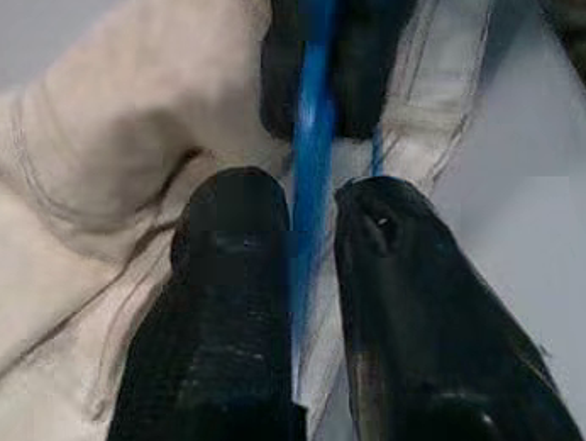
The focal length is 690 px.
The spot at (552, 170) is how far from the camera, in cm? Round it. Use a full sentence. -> In this image, the depth of the spot at (552, 170) is roughly 31 centimetres.
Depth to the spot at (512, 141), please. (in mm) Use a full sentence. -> The camera is separated from the spot at (512, 141) by 320 millimetres.
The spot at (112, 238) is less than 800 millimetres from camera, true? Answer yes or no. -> Yes
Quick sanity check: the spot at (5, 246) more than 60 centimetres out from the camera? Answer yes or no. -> No
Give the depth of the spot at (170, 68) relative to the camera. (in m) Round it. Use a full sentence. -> Looking through the camera, the spot at (170, 68) is about 0.28 metres away.
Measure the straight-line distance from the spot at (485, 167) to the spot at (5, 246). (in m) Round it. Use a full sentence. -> Measured in 3D, the distance from the spot at (485, 167) to the spot at (5, 246) is 0.24 metres.
